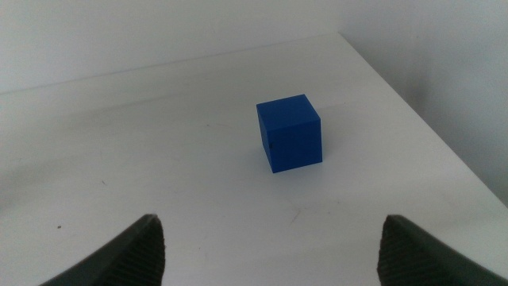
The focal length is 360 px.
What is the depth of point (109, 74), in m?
0.631
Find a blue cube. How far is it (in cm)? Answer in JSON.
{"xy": [290, 120], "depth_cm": 32.7}
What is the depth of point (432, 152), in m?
0.337
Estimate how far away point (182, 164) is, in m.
0.385
